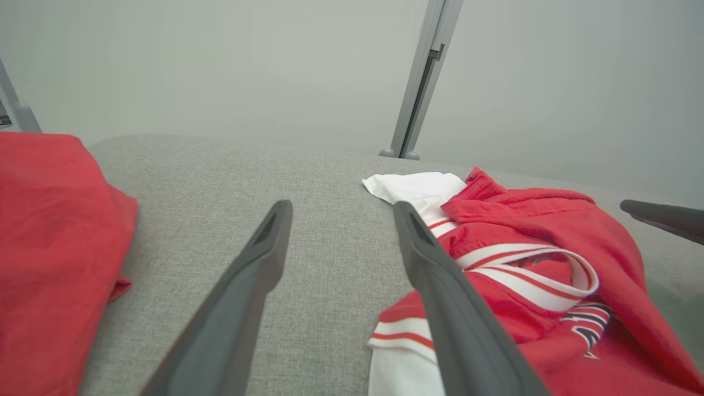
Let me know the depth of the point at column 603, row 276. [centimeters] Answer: approximately 17.3 centimeters
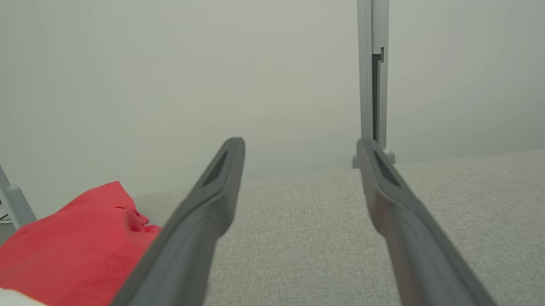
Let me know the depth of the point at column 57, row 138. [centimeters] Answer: approximately 82.0 centimeters
